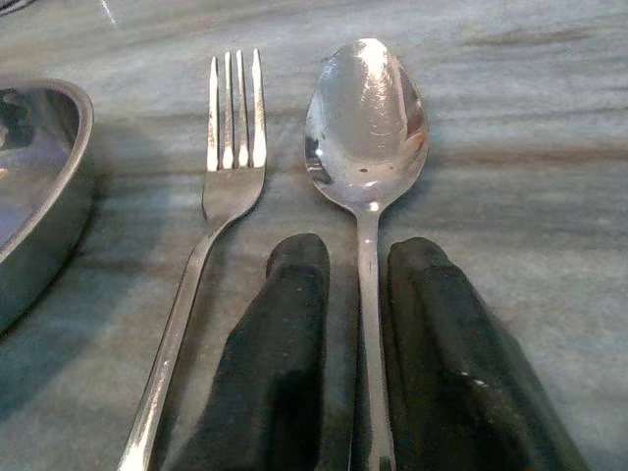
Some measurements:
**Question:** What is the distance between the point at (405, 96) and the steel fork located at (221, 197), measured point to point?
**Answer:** 7.0 cm

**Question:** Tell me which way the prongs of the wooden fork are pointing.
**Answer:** The fork is shiny metal rather than wooden, and its prongs point toward the top of the photo.

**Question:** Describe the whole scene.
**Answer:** A metal fork and a metal spoon lie side by side on a grey, streaked surface, with the fork to the left of the spoon. Two dark gripper fingers reach in from the bottom on either side of the spoon's handle. Part of a round, shiny metal container is visible at the left edge.

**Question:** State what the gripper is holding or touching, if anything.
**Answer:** The handle of a metal spoon lies between the gripper's two dark fingers, though it isn't clear whether they have closed on it.

